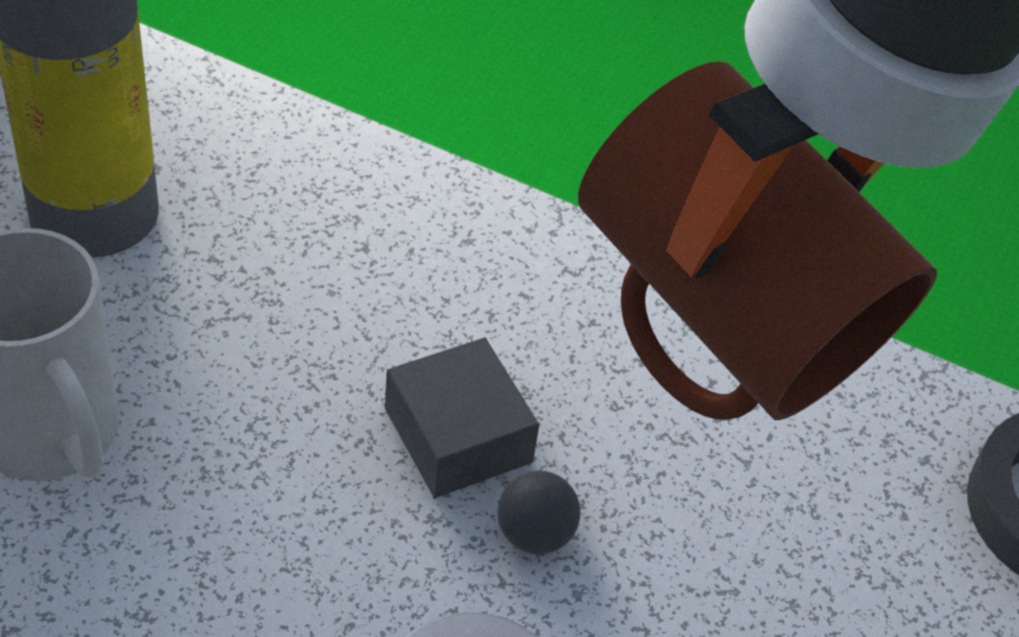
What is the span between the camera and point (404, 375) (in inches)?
33.95

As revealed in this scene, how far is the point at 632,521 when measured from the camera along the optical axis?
85.8 cm

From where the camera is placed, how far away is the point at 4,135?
100.3cm

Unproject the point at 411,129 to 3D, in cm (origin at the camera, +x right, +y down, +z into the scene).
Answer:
(-11.7, -22.8, 195.0)

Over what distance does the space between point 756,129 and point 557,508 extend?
0.361 meters

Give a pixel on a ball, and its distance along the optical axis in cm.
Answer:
(539, 512), 81.0 cm

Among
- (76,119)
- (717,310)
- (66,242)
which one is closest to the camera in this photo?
(717,310)

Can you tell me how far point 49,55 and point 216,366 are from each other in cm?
19.1

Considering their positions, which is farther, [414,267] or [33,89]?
[414,267]

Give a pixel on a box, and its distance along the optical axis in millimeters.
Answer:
(460, 416), 848 millimeters

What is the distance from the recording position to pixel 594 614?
0.820 metres

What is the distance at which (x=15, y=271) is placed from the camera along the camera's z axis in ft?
2.705

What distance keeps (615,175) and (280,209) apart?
0.449 meters

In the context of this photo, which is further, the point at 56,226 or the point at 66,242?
the point at 56,226

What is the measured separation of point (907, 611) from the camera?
2.747 ft

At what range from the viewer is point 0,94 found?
1.026m

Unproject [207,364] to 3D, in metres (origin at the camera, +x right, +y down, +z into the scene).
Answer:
(-0.168, 0.025, 0.901)

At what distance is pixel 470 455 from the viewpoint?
2.758 ft

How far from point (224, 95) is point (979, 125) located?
643 millimetres
